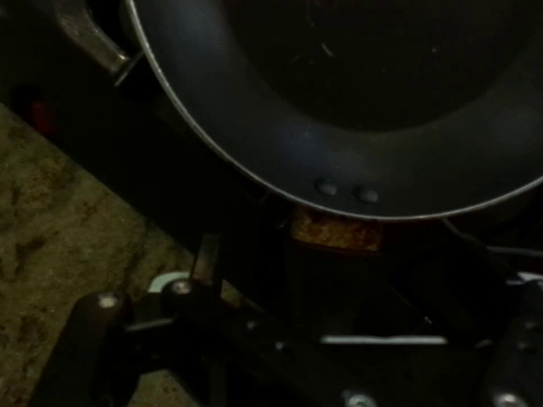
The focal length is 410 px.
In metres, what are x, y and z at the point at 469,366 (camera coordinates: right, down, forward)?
(0.042, 0.035, 0.091)

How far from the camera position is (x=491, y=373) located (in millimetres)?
77

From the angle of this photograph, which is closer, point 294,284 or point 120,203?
point 294,284

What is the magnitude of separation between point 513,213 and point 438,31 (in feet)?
0.486

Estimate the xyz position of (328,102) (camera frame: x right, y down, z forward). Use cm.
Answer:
(2.5, -4.5, 18.8)

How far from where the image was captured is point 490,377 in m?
0.076

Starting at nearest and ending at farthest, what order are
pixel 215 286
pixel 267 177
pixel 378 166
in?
pixel 215 286 → pixel 267 177 → pixel 378 166

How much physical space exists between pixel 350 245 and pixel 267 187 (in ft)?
0.141

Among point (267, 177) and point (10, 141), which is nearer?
point (267, 177)

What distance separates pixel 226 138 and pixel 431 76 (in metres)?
0.097

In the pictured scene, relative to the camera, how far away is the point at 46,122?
0.789 ft

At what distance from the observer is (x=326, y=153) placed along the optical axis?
0.605ft

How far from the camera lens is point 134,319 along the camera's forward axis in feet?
0.352

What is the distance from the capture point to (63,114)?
0.783ft

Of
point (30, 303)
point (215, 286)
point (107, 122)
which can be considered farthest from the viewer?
point (30, 303)

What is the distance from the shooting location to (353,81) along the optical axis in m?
0.186

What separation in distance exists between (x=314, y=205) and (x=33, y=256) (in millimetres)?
211

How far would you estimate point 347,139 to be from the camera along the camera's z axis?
7.49 inches

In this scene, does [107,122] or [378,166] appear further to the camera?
[107,122]

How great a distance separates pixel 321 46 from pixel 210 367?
141 millimetres

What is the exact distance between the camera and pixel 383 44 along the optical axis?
0.183 m

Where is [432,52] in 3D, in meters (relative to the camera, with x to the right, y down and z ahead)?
(0.070, -0.066, 0.184)

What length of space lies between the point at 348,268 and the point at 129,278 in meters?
0.170
